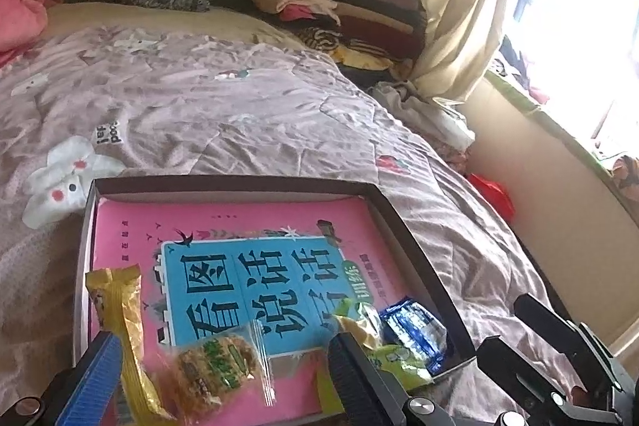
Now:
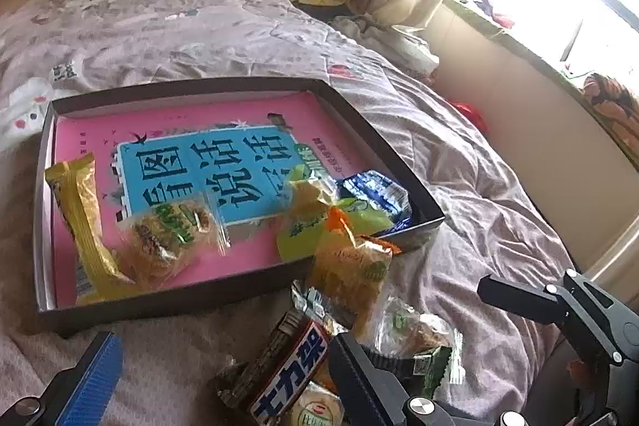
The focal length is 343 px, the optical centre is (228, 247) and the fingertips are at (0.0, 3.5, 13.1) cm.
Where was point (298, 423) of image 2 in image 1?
out of view
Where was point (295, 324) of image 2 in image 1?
out of view
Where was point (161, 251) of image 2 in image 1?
[208, 396]
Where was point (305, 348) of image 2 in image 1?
out of view
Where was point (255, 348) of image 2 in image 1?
out of view
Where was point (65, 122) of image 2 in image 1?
[107, 204]
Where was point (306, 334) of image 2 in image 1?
out of view
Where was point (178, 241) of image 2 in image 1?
[225, 387]
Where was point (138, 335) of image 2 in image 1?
out of view
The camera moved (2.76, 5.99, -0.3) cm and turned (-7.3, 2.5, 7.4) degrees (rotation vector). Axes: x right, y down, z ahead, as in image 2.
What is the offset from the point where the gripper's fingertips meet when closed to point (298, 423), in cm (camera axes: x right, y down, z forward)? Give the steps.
Match in image 1: out of view, so can't triangulate
Estimated depth ≈ 15.6 cm
Right of the camera ≈ 3.6 cm
Down from the camera ≈ 9.0 cm
Offset = (right, down, depth) - fingertips = (3.6, 9.0, 15.6) - (0.0, 3.5, 13.1) = (3.6, 5.5, 2.5) cm
Between the fingers? no
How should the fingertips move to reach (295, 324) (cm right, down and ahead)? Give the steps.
Match in image 1: out of view, so can't triangulate
Estimated depth ≈ 15.9 cm
Right of the camera ≈ 3.2 cm
Down from the camera ≈ 3.7 cm
Offset = (right, down, depth) - fingertips = (3.2, 3.7, 15.9) - (0.0, 3.5, 13.1) = (3.2, 0.2, 2.8) cm
Between the fingers? no
